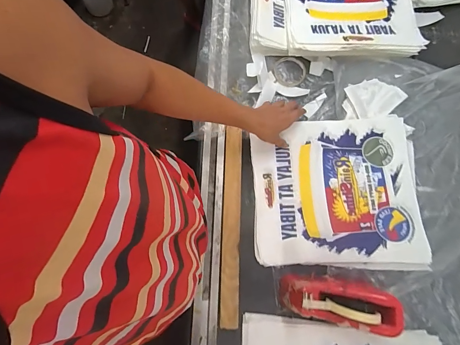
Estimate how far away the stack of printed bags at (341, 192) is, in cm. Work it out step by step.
Endpoints: (253, 193), (416, 193)
Actual size ≈ 37.9 cm
Size in the image = 416 − 253 = 163 px
Focal length ≈ 280 px
Depth = focal length × actual size ÷ size in the image = 280 × 37.9 ÷ 163 = 65.1 cm
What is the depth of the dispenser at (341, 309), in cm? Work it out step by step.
Endpoints: (278, 287), (403, 316)
Actual size ≈ 25.4 cm
Size in the image = √((403 − 278)² + (316 − 287)²) = 128 px
Depth = focal length × actual size ÷ size in the image = 280 × 25.4 ÷ 128 = 55.6 cm
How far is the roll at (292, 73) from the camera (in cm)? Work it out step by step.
Endpoints: (273, 72), (307, 72)
Actual size ≈ 9.1 cm
Size in the image = 307 − 273 = 34 px
Depth = focal length × actual size ÷ size in the image = 280 × 9.1 ÷ 34 = 74.9 cm
